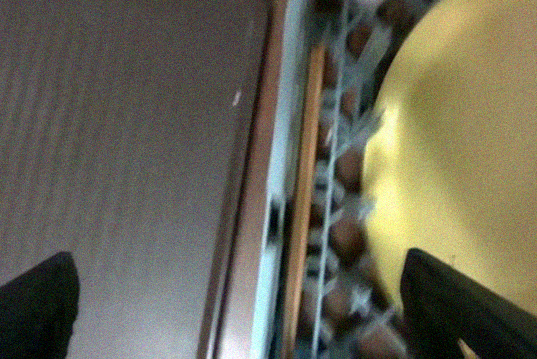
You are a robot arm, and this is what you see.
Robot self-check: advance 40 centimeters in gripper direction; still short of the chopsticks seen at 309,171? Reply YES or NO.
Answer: NO
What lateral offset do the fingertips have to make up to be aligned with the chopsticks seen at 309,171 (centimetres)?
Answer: right: 5.9
